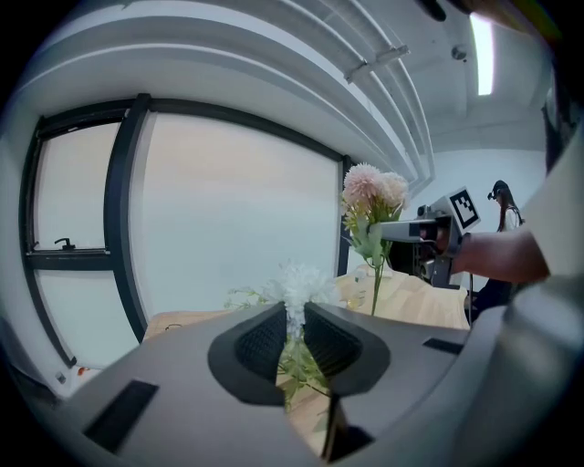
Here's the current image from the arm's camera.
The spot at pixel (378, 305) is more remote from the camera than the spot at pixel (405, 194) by 0.339 metres.
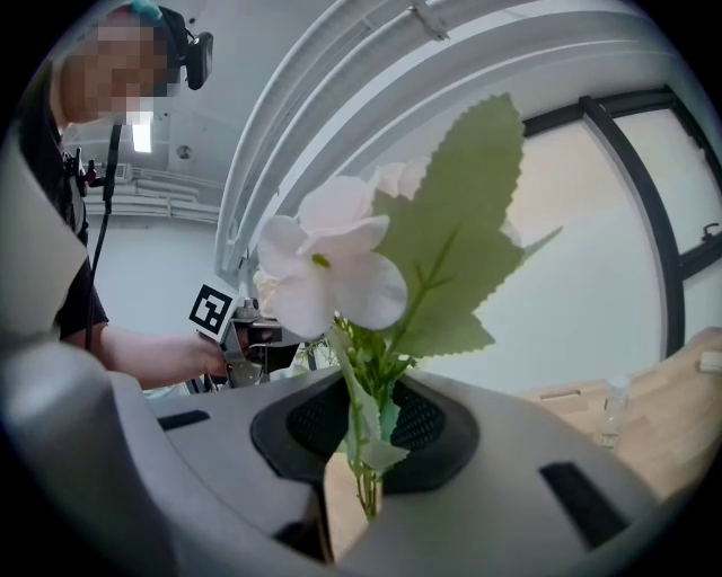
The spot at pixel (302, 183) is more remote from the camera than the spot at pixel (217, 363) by 0.851 metres.
